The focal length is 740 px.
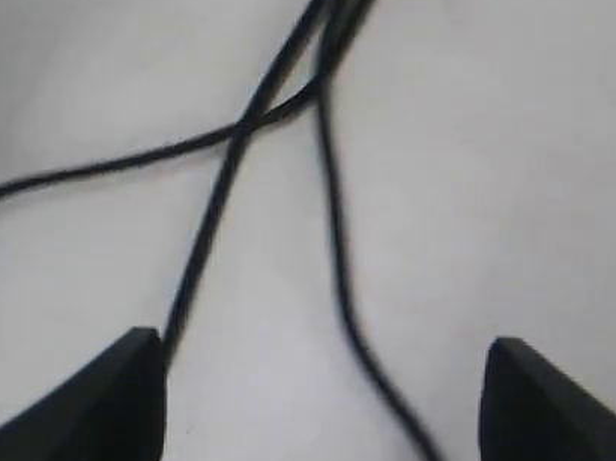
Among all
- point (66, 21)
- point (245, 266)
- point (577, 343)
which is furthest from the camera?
point (66, 21)

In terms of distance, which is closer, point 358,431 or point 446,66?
point 358,431

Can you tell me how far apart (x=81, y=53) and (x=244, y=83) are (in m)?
0.09

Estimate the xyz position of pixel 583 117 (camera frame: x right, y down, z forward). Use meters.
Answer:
(0.117, -0.048, 0.315)

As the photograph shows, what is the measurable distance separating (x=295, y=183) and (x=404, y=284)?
6.5cm

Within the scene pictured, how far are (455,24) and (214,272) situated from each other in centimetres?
15.7

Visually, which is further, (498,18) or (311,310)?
(498,18)

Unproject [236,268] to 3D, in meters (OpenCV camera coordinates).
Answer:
(-0.030, 0.016, 0.315)

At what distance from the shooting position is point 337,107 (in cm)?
33.3

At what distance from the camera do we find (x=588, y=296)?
29.2cm

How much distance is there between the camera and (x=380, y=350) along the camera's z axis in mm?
297

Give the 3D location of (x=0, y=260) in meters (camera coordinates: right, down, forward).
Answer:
(-0.137, 0.013, 0.332)

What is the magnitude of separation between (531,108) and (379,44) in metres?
0.07

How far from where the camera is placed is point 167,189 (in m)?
0.33

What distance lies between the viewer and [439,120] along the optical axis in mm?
324

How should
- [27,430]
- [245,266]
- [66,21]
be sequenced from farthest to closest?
[66,21] → [245,266] → [27,430]

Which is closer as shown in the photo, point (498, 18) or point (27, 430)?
point (27, 430)

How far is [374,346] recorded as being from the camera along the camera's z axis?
298 millimetres

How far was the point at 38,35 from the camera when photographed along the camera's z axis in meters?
0.37

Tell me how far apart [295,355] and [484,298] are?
7.9 cm

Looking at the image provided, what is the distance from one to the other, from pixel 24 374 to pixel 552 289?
21.9cm

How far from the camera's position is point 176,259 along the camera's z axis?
1.051 feet

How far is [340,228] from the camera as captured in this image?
314 mm
